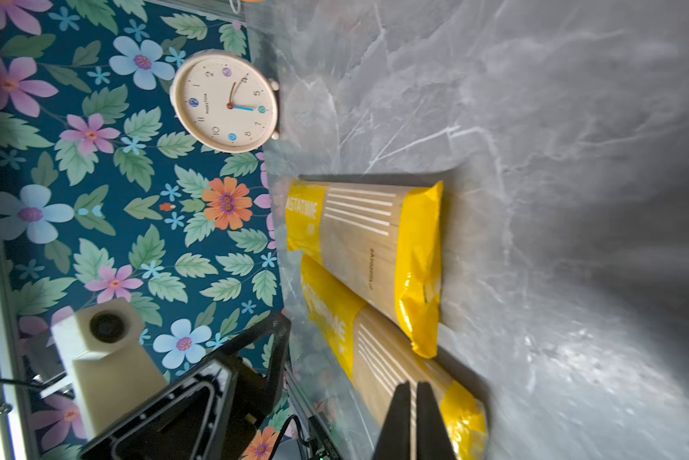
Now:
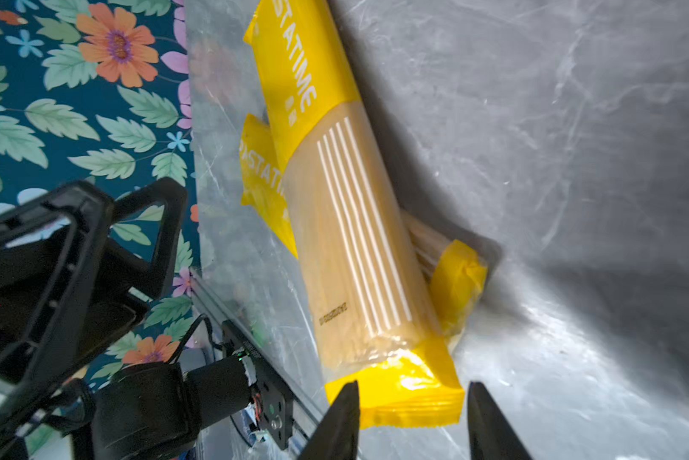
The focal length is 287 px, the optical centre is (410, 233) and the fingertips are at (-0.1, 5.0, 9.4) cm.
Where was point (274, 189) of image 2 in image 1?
[325, 318]
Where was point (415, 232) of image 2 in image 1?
[423, 373]
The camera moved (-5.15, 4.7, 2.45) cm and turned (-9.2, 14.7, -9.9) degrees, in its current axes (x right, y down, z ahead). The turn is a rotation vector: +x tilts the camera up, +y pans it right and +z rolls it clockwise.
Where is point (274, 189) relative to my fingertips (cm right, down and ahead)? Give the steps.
Same point in image 1: (325, 318)
Lens distortion: small, but non-square pixels can throw off triangulation
Depth by eye ≈ 23.5 cm
Right of the camera ≈ -11.3 cm
Down from the camera ≈ -3.3 cm
Offset = (right, down, depth) − fingertips = (-11.3, -3.3, 23.5) − (-0.1, 5.0, 9.4) = (-11.2, -8.3, 14.1) cm
Would the fingertips close on that exact spot? no
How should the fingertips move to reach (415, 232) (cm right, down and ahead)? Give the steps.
Same point in image 1: (423, 373)
Lens distortion: small
With the camera's turn undone = (423, 373) rotated by (9.2, -14.7, 9.9) degrees = (330, 317)
Parallax in x = 330 − 415 = -85 px
Pixels from centre = 330 − 410 = -80 px
Depth = (focal length × move right − pixels from centre × move ahead) ÷ parallax = (287 × (-5.15) − (-80) × 2.45) ÷ (-85) = (-1478.05 − (-196)) ÷ (-85) = -1282.05 ÷ (-85) = 15.1 cm
Right of the camera = (x − centre x) × depth ÷ focal length = (415 − 410) × 15.1 ÷ 287 = 0.3 cm
Down from the camera = (y − centre y) × depth ÷ focal length = (232 − 233) × 15.1 ÷ 287 = -0.1 cm
Offset = (right, down, depth) − fingertips = (0.3, -0.1, 15.1) − (-0.1, 5.0, 9.4) = (0.4, -5.1, 5.7) cm
Would the fingertips close on that exact spot? no
